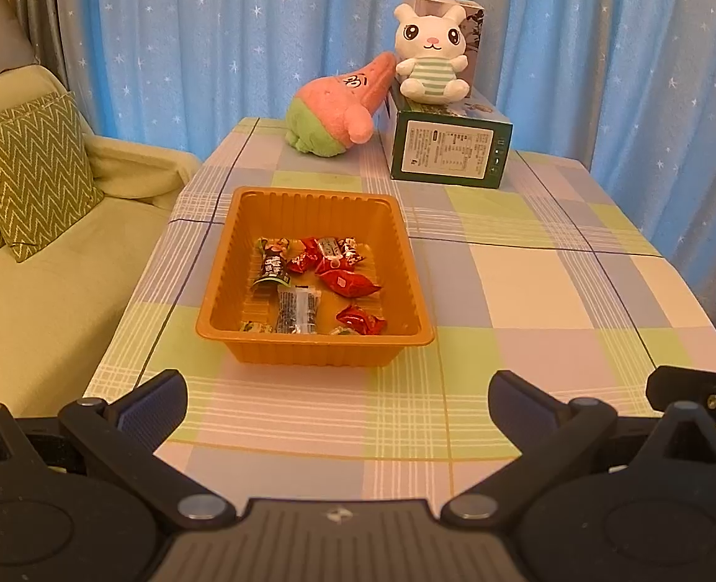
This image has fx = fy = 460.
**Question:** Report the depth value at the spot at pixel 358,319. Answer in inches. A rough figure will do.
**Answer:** Approximately 19 inches.

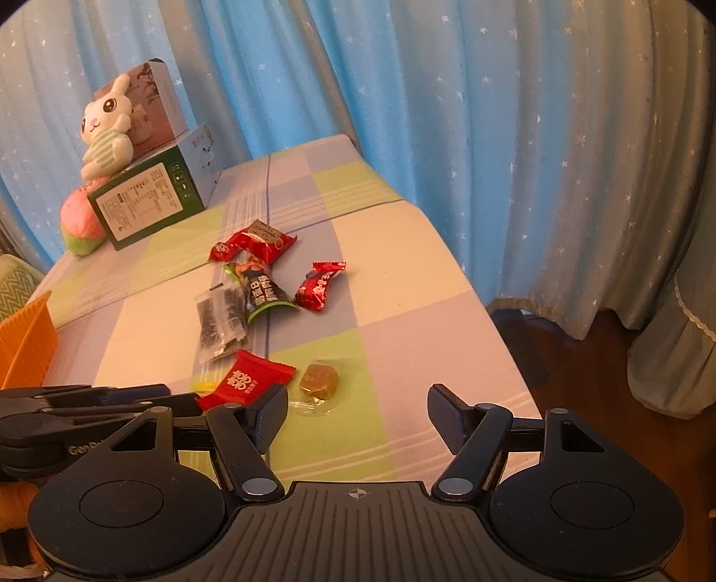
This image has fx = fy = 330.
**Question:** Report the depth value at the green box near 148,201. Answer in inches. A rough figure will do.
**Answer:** Approximately 19 inches.

